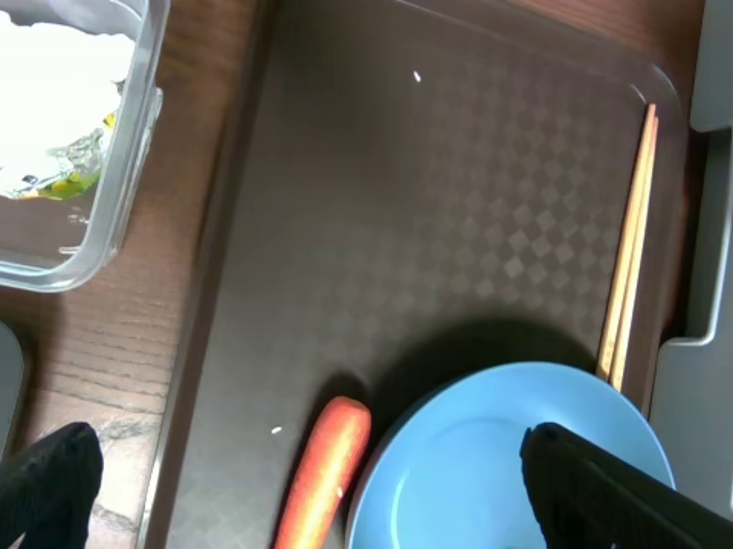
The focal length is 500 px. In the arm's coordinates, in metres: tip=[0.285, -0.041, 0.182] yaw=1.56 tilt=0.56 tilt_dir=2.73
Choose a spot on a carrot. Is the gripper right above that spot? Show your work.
Carrot: at (339, 433)
Where the gripper would land: (233, 351)
Error right in the picture ≈ 0.054 m
Error up in the picture ≈ -0.041 m
Picture right, in the arm's axes = (cos(yaw), sin(yaw)) = (cos(1.56), sin(1.56)) = (0.011, 1.000)
Picture up, in the arm's axes = (-sin(yaw), cos(yaw)) = (-1.000, 0.011)
Move = error right × picture right + error up × picture up = 0.054 × (0.011, 1.000) + (-0.041) × (-1.000, 0.011) = (0.042, 0.054) m
Target = tip + move = (0.285, -0.041) + (0.042, 0.054) = (0.327, 0.013) m
Length of the move = √(0.042² + 0.054²) = 0.068 m
Lined up (within 0.02 m)? 0.068 ≥ 0.02, so no
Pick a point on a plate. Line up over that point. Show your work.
Plate: at (442, 497)
Where the gripper would land: (233, 351)
Error right in the picture ≈ 0.127 m
Error up in the picture ≈ -0.090 m
Picture right, in the arm's axes = (cos(yaw), sin(yaw)) = (cos(1.56), sin(1.56)) = (0.011, 1.000)
Picture up, in the arm's axes = (-sin(yaw), cos(yaw)) = (-1.000, 0.011)
Move = error right × picture right + error up × picture up = 0.127 × (0.011, 1.000) + (-0.090) × (-1.000, 0.011) = (0.091, 0.126) m
Target = tip + move = (0.285, -0.041) + (0.091, 0.126) = (0.376, 0.085) m
Length of the move = √(0.091² + 0.126²) = 0.155 m
Already lined up (within 0.02 m)? 0.155 ≥ 0.02, so no
